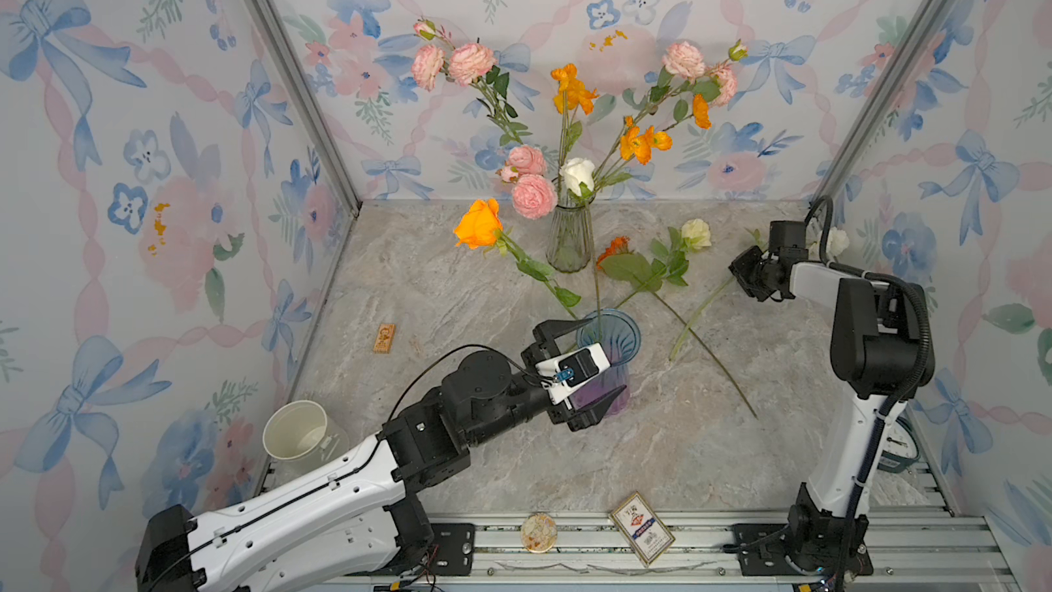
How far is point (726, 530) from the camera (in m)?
0.79
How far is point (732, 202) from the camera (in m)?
1.26
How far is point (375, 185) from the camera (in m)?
1.24
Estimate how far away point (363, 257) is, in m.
1.13
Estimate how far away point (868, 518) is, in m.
0.65
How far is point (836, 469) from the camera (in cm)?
63.2
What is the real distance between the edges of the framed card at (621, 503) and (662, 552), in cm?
8.9
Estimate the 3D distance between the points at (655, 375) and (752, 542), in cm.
30.6
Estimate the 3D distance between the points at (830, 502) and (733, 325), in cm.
41.2
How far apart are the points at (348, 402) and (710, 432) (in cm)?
66.9
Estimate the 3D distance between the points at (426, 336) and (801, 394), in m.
0.74
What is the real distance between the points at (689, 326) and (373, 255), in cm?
72.8
